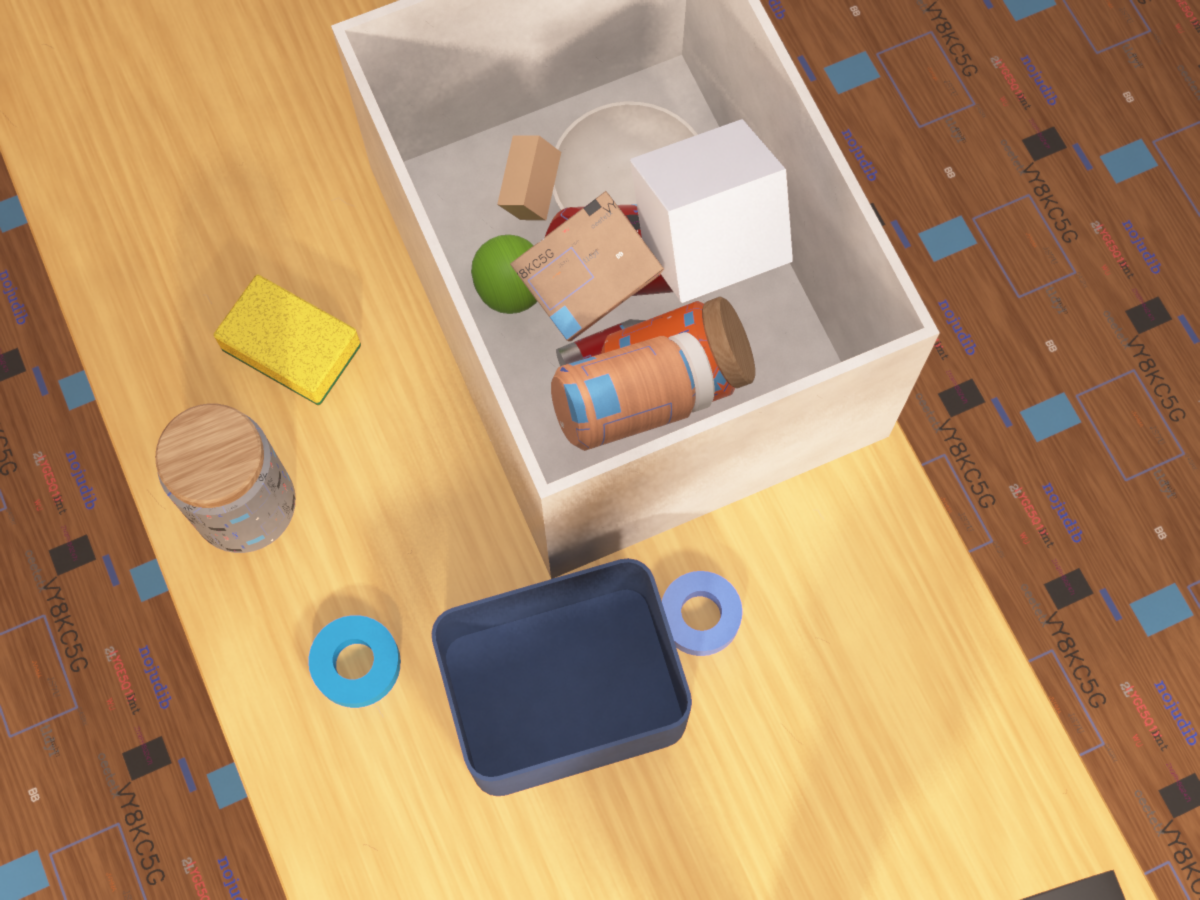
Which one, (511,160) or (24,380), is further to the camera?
(24,380)

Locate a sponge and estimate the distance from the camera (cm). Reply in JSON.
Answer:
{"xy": [287, 339], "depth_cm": 136.1}

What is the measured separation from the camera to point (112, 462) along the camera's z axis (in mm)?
2350

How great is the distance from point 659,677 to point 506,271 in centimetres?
34.6

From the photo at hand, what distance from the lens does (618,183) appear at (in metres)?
1.435

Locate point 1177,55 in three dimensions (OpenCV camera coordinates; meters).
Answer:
(0.882, -0.603, 2.553)

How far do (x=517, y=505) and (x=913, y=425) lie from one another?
1.137 meters

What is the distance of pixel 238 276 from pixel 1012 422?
1305 mm

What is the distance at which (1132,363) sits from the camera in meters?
2.392

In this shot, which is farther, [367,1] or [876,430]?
[367,1]

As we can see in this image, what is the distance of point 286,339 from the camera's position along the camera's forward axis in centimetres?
136.1

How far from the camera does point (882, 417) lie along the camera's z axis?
4.277 ft

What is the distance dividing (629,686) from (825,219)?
0.390m

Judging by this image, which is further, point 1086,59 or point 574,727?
point 1086,59

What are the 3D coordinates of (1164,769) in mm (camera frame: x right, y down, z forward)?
(746, 422, 2209)

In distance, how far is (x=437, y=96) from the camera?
1.374 meters

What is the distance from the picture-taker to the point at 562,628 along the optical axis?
1315 mm

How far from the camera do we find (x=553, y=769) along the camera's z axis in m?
1.221
